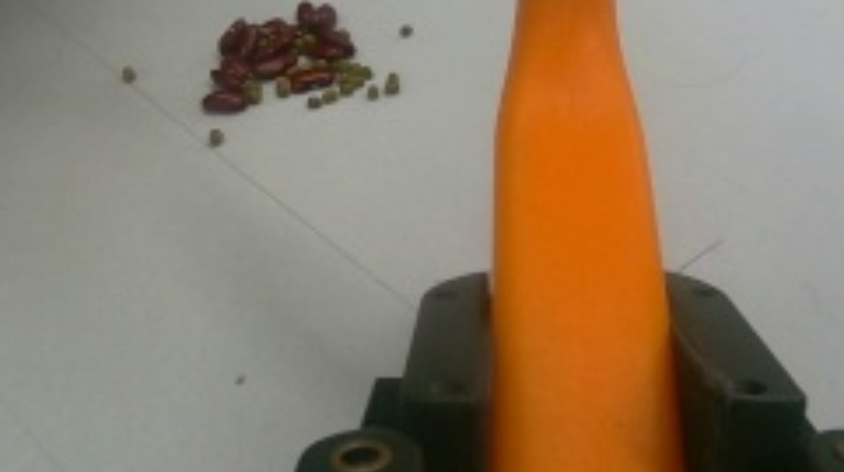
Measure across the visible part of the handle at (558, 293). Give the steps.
Actual size ≈ 2.2 cm
Edges: (492, 293), (667, 293)
Apparent size = 667 - 492 = 175 px
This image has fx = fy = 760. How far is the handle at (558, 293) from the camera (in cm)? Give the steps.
Depth = focal length × actual size / apparent size = 760 × 2.2 / 175 = 9.6 cm
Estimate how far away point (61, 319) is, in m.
0.207
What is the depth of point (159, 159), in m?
0.246
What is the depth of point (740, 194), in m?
0.252
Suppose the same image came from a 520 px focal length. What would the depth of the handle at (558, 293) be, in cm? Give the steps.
Depth = focal length × actual size / apparent size = 520 × 2.2 / 175 = 6.5 cm
